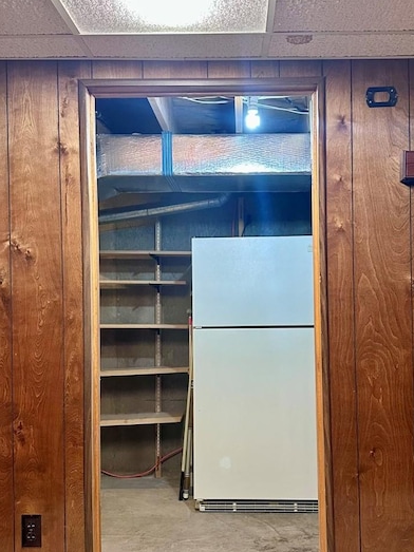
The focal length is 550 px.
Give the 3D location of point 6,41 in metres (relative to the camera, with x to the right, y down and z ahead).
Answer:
(-0.66, -0.78, 1.89)

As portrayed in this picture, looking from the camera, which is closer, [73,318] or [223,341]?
[73,318]

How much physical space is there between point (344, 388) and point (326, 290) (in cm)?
37

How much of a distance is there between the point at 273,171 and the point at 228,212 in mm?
1704

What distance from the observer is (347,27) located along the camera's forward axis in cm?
174

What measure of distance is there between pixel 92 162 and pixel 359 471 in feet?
5.01

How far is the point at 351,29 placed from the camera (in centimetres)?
175

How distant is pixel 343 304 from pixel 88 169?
108cm

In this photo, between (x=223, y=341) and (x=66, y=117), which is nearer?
(x=66, y=117)

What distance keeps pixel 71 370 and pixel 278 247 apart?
2078 millimetres

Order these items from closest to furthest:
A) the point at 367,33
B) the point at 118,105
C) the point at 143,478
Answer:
the point at 367,33, the point at 118,105, the point at 143,478

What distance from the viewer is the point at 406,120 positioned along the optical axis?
2011 mm

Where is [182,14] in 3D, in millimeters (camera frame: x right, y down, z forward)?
(-73, -796, 1704)

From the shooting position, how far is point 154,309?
4.86 metres

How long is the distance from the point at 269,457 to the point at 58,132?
2559 millimetres

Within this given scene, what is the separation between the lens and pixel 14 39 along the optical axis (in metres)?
1.88

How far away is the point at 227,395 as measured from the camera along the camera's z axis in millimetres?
3746

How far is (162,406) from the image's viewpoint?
478 centimetres

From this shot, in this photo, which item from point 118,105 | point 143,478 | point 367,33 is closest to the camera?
point 367,33

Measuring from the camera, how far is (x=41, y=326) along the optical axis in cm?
207

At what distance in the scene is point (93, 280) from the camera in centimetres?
212

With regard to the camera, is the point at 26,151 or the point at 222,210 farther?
the point at 222,210

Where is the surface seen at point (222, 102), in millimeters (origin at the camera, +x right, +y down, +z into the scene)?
(98, -1060, 3407)
